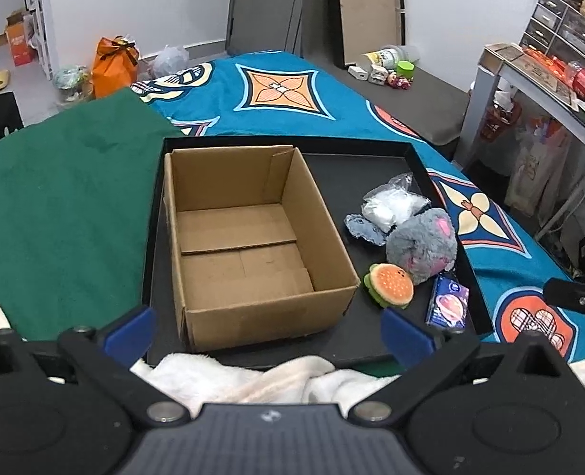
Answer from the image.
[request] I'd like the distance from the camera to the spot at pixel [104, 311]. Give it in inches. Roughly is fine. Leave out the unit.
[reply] 14
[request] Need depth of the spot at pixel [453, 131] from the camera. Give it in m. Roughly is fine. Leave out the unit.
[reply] 0.79
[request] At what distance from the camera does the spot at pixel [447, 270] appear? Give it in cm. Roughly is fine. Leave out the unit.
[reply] 46
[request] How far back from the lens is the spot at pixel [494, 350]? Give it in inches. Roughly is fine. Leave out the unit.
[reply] 3
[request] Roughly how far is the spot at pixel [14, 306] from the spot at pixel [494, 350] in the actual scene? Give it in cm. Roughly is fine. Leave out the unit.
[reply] 46
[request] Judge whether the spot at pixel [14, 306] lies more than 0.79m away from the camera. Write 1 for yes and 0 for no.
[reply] 0
